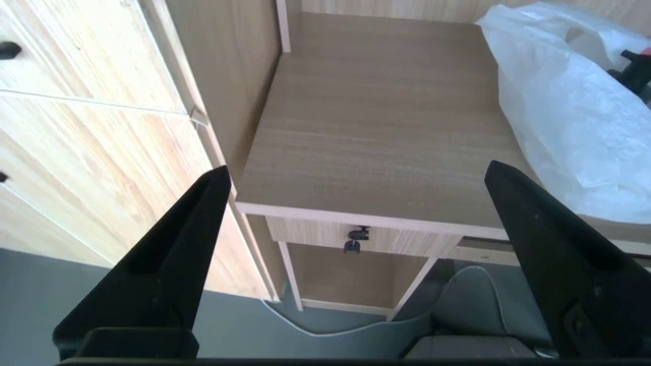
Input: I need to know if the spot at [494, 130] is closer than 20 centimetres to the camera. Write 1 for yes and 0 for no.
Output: 0
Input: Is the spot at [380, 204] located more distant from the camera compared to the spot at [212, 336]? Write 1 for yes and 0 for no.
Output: 0
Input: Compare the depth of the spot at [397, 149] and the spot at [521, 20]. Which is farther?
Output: The spot at [397, 149].
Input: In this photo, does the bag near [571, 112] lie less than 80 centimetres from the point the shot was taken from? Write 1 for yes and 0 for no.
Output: 1
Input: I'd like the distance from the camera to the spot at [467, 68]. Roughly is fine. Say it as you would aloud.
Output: Sixty-one centimetres.
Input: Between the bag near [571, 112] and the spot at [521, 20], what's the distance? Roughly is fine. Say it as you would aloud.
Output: Thirteen centimetres.
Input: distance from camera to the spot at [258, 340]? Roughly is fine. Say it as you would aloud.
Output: One hundred one centimetres.
